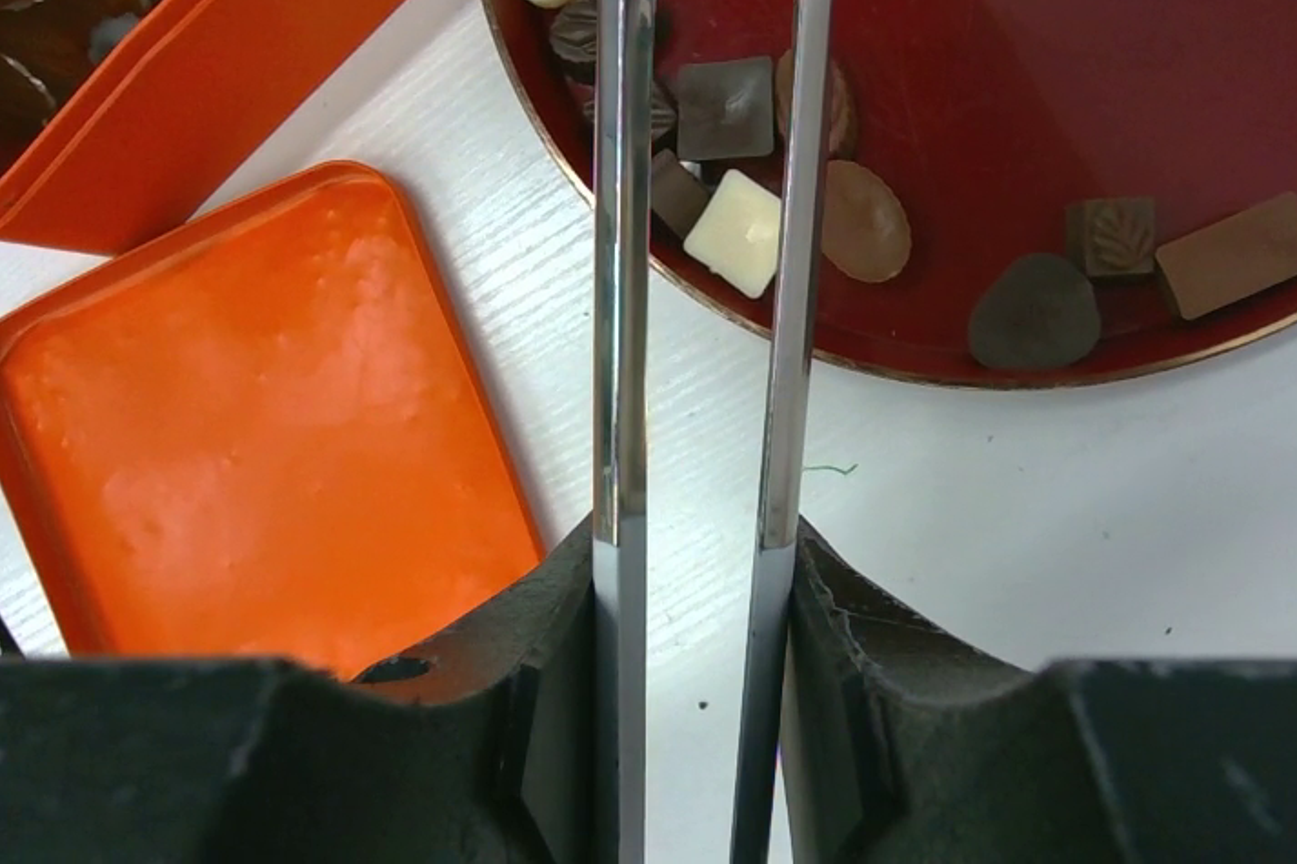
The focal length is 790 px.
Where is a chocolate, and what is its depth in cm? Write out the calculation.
Position in the image: (1254, 250)
Edges: (1221, 220), (1252, 294)
Apparent size = √((1252 − 1221)² + (294 − 220)²) = 80 px
Actual size ≈ 2.1 cm
Depth = focal length × actual size / apparent size = 790 × 2.1 / 80 = 20.7 cm
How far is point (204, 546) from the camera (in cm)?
28.3
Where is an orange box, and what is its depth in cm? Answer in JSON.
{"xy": [237, 426], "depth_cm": 27.7}
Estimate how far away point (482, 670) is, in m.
0.073
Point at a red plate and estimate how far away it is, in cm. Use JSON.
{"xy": [1206, 100], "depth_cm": 21.6}
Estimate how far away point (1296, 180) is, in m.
0.215
